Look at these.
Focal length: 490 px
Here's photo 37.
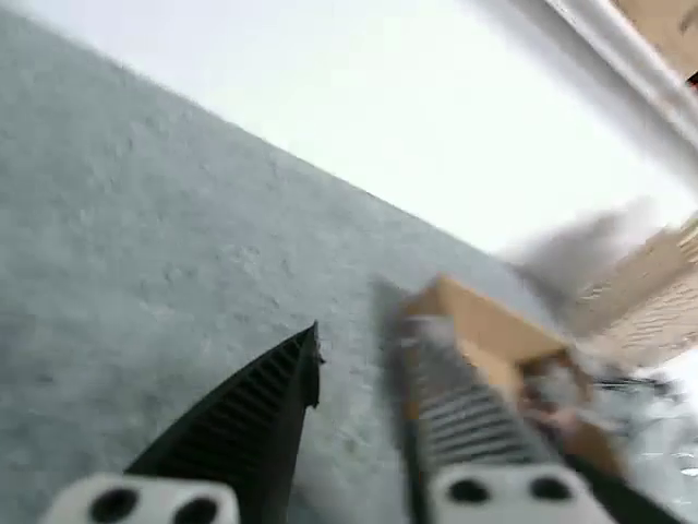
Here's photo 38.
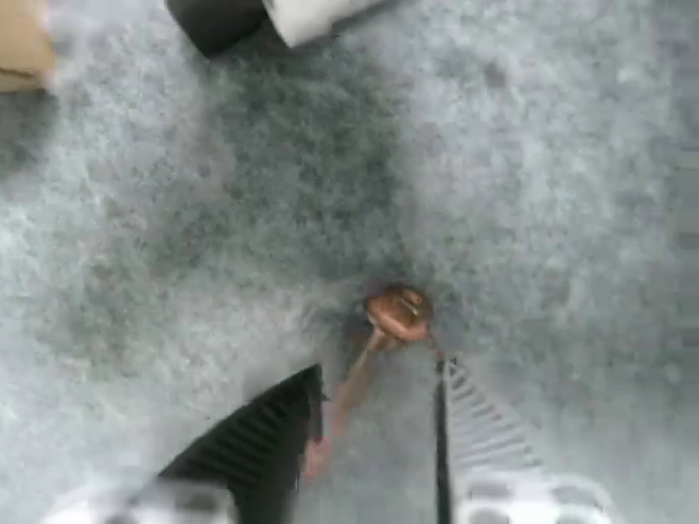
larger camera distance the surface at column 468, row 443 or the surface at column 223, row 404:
the surface at column 223, row 404
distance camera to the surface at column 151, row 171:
0.12 m
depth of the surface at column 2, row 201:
0.13 m
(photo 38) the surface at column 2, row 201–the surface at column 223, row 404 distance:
0.08 m
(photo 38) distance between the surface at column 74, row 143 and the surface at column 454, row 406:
0.11 m
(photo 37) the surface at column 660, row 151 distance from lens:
0.57 m
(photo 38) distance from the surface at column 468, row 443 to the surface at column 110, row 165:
0.10 m
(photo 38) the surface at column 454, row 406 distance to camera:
0.09 m
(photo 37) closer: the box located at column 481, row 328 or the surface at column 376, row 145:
the box located at column 481, row 328
